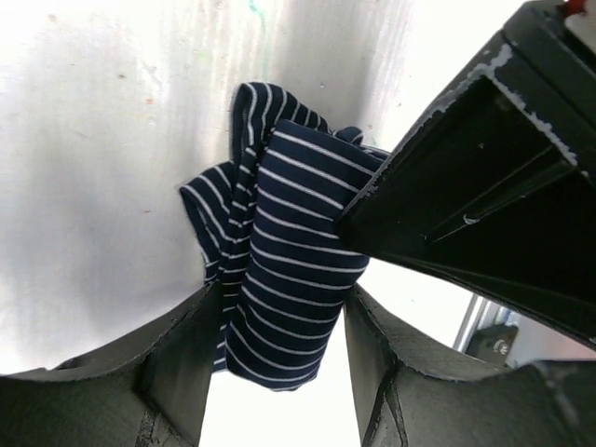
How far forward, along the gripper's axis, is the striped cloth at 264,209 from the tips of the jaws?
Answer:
0.010 meters
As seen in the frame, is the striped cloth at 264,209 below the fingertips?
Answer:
No
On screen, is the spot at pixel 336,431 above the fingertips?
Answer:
No
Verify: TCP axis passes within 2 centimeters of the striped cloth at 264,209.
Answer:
No
